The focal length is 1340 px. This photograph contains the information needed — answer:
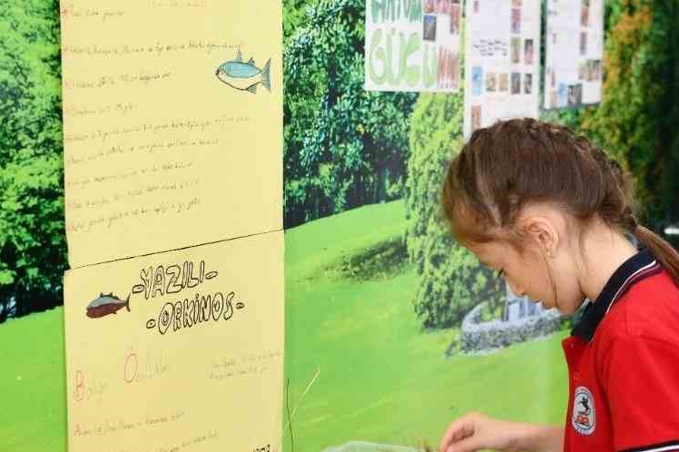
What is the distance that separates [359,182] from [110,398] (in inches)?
27.4

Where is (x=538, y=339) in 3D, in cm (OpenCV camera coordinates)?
(47, 27, 316)

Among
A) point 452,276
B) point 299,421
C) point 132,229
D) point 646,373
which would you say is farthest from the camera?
point 452,276

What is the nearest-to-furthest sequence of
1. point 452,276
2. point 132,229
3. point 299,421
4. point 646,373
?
point 646,373 → point 132,229 → point 299,421 → point 452,276

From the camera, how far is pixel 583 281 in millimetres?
1691

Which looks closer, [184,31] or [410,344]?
[184,31]

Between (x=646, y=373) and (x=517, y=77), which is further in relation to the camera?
(x=517, y=77)

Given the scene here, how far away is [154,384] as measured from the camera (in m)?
1.88

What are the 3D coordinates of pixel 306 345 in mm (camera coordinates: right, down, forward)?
(-54, 197, 2221)

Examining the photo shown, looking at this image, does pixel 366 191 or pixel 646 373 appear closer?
pixel 646 373

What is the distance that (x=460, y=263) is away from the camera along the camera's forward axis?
108 inches

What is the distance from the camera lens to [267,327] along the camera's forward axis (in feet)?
6.93

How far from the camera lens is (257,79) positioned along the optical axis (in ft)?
6.69

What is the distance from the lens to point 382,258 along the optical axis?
2435 mm

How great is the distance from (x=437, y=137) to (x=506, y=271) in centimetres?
89

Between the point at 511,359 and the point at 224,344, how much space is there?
3.82 feet

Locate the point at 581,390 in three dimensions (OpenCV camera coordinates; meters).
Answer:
(0.30, 0.21, 1.67)

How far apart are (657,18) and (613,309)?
2.23 metres

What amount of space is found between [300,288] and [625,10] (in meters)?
1.64

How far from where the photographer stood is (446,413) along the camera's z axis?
8.93 feet

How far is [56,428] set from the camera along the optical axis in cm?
173

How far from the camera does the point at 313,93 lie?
219 cm

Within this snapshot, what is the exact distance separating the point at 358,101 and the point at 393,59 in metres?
0.14
